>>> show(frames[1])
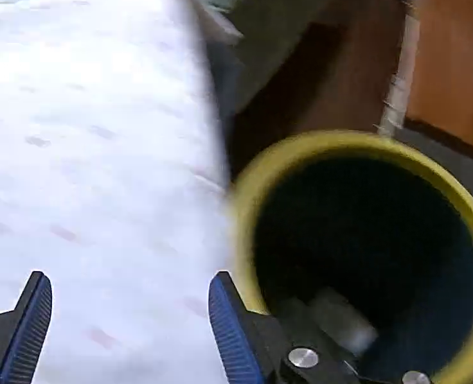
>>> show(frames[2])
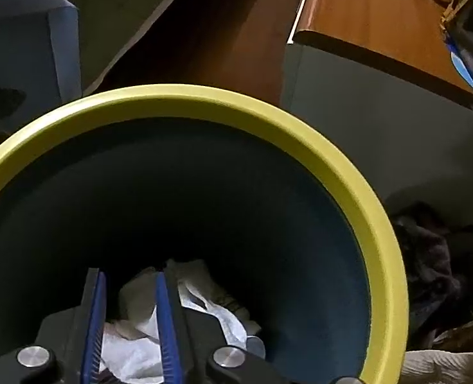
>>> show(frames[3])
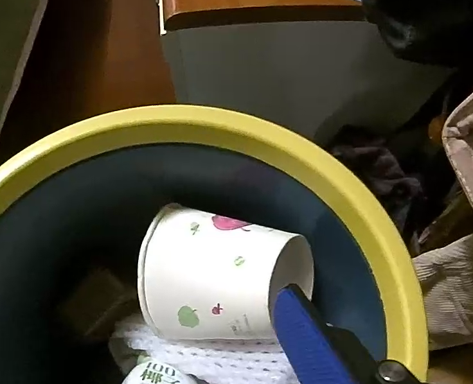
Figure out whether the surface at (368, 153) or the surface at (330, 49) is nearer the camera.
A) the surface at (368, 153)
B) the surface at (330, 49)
B) the surface at (330, 49)
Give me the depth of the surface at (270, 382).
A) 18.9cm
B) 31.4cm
A) 18.9cm
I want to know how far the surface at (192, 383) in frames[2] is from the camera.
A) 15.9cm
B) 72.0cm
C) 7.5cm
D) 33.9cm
C) 7.5cm
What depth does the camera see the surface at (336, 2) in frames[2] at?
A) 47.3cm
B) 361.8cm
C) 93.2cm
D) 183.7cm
A) 47.3cm
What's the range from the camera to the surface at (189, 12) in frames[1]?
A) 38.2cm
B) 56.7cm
A) 38.2cm
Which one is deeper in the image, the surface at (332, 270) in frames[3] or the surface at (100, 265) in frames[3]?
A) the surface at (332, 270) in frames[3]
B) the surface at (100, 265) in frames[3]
B) the surface at (100, 265) in frames[3]
